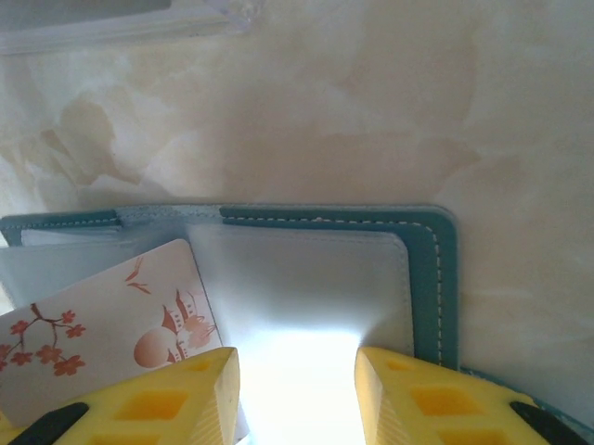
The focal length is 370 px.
Prompt: Please tell me the depth of pixel (230, 257) as seen from the camera.
Response: 10.2 centimetres.

Prompt: Please tell me the depth of pixel (517, 158) as seen from the camera.
Response: 6.2 centimetres.

Prompt: Please tell me the depth of the card holder seen at (432, 278) as seen from the camera.
Response: 7.8 centimetres.

Prompt: Please tell me the depth of pixel (215, 364) as seen from the camera.
Response: 7.9 centimetres.

Prompt: Please tell me the depth of pixel (267, 22) as seen from the camera.
Response: 7.2 centimetres.

Prompt: Please tell me the depth of pixel (229, 126) as seen from the camera.
Response: 8.7 centimetres.

